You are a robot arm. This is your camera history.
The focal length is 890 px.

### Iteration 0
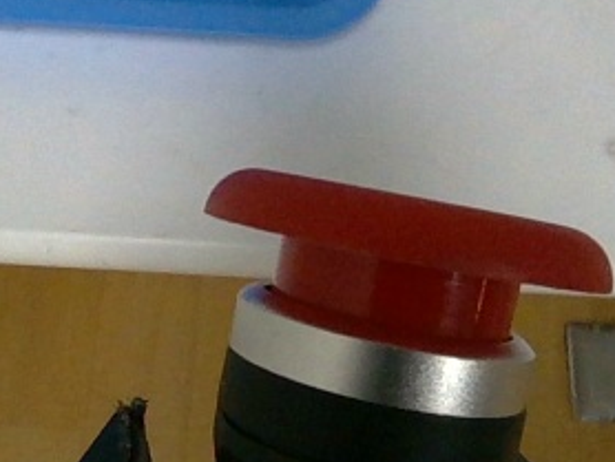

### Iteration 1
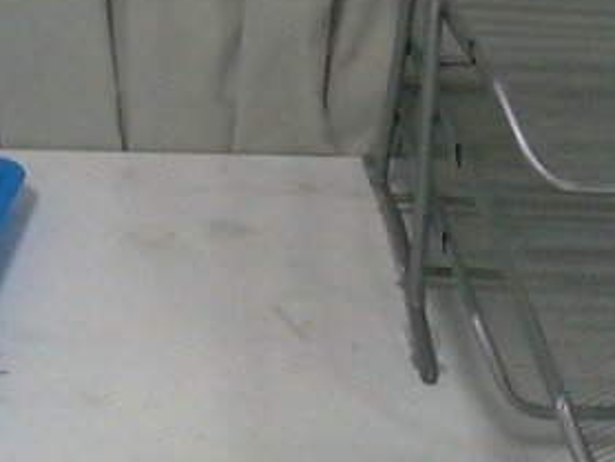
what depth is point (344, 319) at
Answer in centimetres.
56.4 cm
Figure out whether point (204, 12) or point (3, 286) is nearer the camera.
point (3, 286)
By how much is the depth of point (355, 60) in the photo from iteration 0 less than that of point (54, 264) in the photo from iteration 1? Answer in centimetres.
20.8 cm
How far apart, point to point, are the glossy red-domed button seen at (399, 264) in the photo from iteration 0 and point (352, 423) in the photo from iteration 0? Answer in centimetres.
1.4 cm
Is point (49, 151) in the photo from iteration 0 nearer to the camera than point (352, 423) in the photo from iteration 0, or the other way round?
point (352, 423) in the photo from iteration 0
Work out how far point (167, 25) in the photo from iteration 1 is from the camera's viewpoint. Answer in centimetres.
67.3 cm
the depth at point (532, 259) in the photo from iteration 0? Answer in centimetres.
7.9 cm
